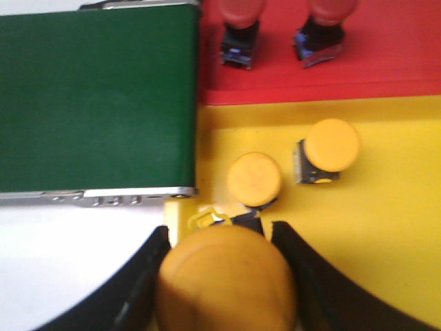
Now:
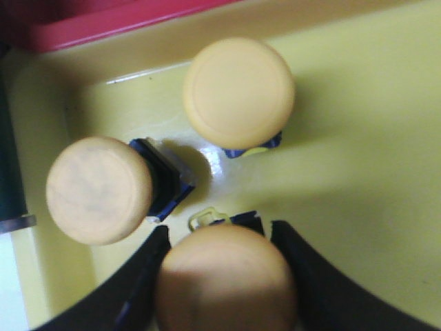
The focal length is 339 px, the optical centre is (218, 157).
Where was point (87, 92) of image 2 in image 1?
[215, 132]
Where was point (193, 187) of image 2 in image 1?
[277, 199]
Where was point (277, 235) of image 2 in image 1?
on the gripper
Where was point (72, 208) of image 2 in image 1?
[243, 184]
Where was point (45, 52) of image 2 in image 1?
[208, 105]
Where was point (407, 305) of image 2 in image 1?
[399, 299]
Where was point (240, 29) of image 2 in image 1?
[317, 115]
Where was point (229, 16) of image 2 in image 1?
[315, 107]
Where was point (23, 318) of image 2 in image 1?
hidden
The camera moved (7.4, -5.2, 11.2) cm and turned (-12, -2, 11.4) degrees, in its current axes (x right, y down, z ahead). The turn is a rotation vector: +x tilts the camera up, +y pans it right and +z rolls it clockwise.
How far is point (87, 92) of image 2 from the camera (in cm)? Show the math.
Match in image 1: (215, 132)
Lens distortion: small
With the camera's turn undone = (215, 132) rotated by (12, 2, -11.4) degrees = (215, 59)
Disparity in x = 215 − 87 = 128 px
Pixels from centre = 215 − 218 = -3 px
Depth = (focal length × move right − pixels from centre × move ahead) ÷ disparity = (339 × 7.4 − (-3) × 11.2) ÷ 128 = (2508.6 − (-33.6)) ÷ 128 = 2542.2 ÷ 128 = 19.9 cm
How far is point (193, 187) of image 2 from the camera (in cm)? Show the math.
Match in image 1: (277, 199)
Lens distortion: small
With the camera's turn undone = (277, 199) rotated by (12, 2, -11.4) degrees = (289, 114)
Disparity in x = 289 − 193 = 96 px
Pixels from centre = 289 − 218 = 71 px
Depth = (focal length × move right − pixels from centre × move ahead) ÷ disparity = (339 × 7.4 − 71 × 11.2) ÷ 96 = (2508.6 − 795.2) ÷ 96 = 1713.4 ÷ 96 = 17.8 cm
